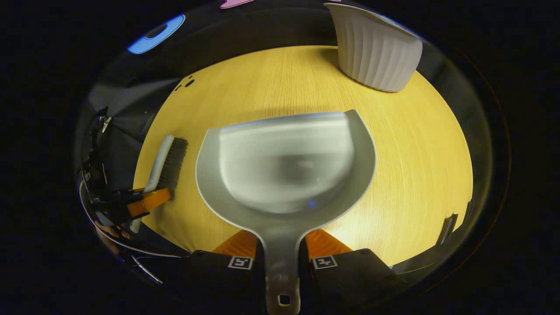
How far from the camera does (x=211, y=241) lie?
6.92 inches

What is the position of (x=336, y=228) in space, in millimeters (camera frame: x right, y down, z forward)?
(71, 98, 152)

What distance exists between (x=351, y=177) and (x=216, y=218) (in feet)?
0.673

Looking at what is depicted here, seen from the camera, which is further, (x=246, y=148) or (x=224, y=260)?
(x=246, y=148)

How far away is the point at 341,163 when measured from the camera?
0.534 feet

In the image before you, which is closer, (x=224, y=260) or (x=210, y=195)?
(x=224, y=260)

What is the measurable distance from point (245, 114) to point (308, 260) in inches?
10.28

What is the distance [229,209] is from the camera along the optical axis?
139 mm

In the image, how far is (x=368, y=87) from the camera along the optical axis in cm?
21.5

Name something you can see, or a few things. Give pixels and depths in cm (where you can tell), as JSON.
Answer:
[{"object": "dustpan", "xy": [287, 166], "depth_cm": 17.6}, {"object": "desktop", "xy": [419, 166]}, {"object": "broom", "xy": [168, 164], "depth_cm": 21.2}, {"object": "white ribbed garbage bin", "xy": [376, 52]}]

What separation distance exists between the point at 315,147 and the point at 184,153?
0.261 meters

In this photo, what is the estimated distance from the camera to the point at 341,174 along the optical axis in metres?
0.158

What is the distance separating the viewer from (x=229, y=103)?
0.267 meters

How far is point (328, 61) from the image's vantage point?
10.46 inches

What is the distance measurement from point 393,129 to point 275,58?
373mm

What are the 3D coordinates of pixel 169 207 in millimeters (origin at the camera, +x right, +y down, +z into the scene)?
(-239, 114, 214)

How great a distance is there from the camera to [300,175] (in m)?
0.170

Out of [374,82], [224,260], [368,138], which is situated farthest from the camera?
[374,82]
